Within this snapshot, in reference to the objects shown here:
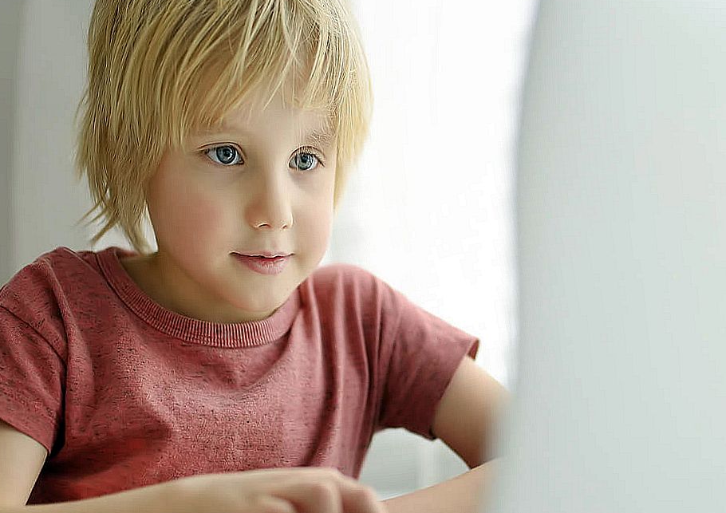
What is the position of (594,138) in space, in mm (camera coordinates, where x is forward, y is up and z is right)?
(304, 35, 68)

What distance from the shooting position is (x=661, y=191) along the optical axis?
0.32 metres

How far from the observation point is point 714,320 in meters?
0.34

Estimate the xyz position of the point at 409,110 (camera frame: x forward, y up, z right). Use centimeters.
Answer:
(123, 17, 6)

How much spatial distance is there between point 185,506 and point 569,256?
0.28 meters

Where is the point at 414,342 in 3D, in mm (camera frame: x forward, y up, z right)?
(952, -78, 47)

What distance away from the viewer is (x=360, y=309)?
963 millimetres

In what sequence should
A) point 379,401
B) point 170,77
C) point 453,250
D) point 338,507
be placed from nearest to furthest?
point 338,507
point 170,77
point 379,401
point 453,250

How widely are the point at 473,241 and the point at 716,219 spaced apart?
884 mm

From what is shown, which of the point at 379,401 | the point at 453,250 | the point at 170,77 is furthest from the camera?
the point at 453,250

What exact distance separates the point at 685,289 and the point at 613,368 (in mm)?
41

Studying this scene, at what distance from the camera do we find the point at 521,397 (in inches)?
11.5

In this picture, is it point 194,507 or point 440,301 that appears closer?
point 194,507

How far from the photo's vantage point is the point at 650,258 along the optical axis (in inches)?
12.5

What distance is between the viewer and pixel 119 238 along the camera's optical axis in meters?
1.16

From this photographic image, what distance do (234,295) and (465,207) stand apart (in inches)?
18.9

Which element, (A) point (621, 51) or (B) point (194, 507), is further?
(B) point (194, 507)

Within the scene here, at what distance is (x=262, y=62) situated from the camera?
30.4 inches

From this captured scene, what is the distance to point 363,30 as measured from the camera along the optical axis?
1234 millimetres

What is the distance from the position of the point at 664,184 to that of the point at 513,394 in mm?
86

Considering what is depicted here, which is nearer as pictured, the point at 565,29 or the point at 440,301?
the point at 565,29

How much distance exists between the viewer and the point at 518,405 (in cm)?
29

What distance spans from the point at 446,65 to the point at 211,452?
1.93ft
